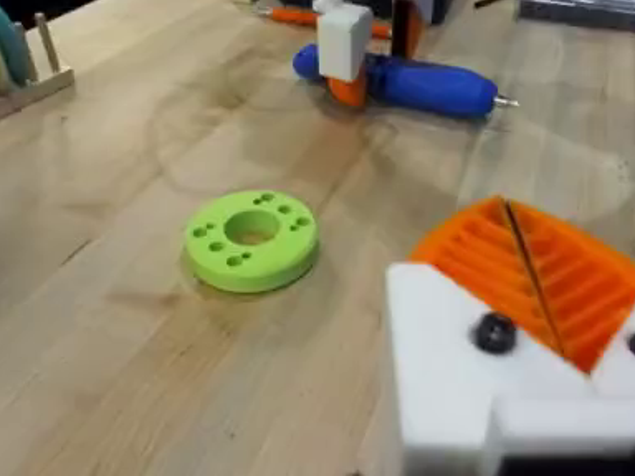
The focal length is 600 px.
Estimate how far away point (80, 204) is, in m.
0.45
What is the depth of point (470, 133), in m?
0.56
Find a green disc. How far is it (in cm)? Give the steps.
Position in the image: (253, 228)
Endpoints: (186, 241), (318, 241)
Size in the image = 318 − 186 = 132 px
Physical size ≈ 8.6 cm
Distance = focal length × physical size / size in the image = 600 × 8.6 / 132 = 39.1 cm
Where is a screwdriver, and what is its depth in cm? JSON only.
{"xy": [448, 90], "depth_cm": 55.1}
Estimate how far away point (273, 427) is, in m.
0.31
